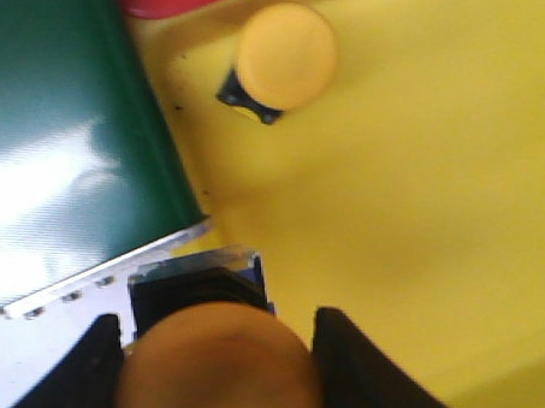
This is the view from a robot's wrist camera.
Q1. The yellow tray at (426,201) is the target. Which way does the yellow button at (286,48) have to move in the image to reach it, right or left?
A1. right

Q2. In the image, does the yellow tray at (426,201) appear up or down from the yellow button?
A2. down

Q3. Does the yellow button span less than 5.2 cm in width? True or false?
A3. true

